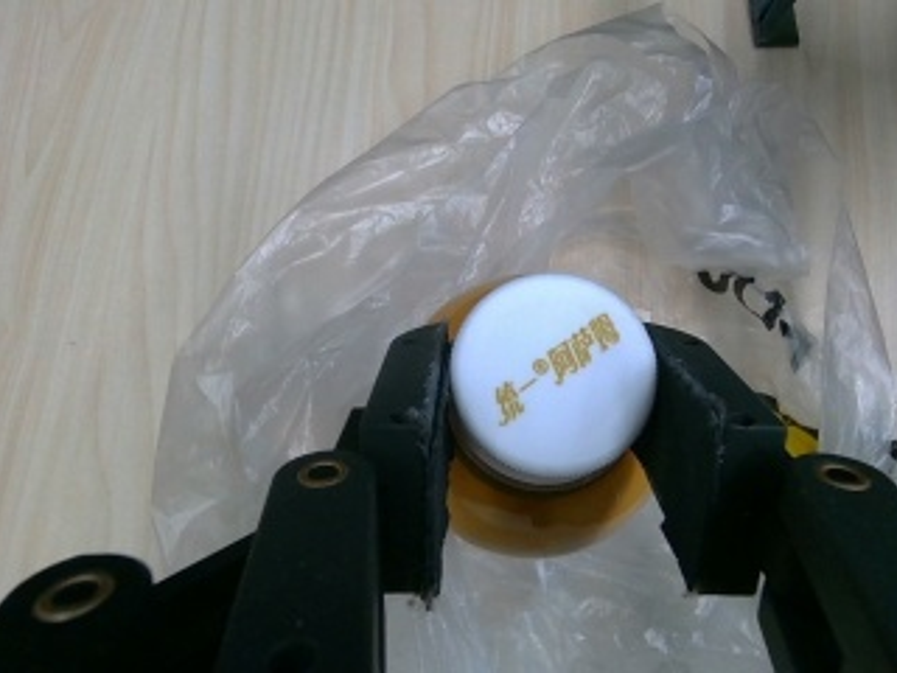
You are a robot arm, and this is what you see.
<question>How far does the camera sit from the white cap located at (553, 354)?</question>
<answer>approximately 91mm</answer>
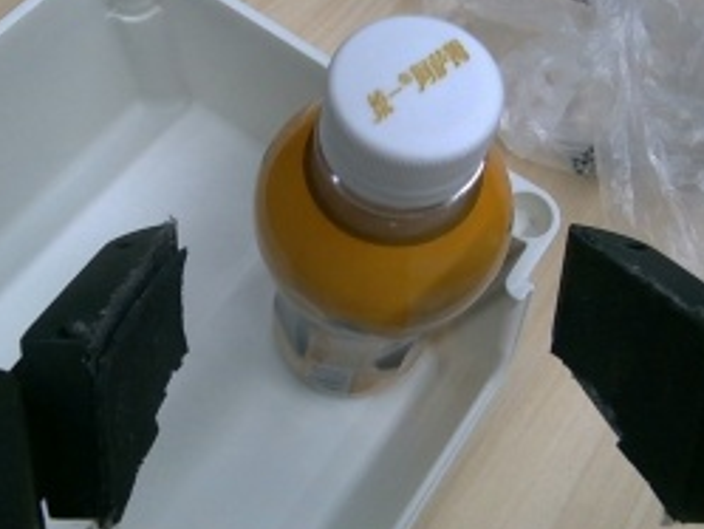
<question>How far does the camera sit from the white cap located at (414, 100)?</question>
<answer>approximately 99mm</answer>
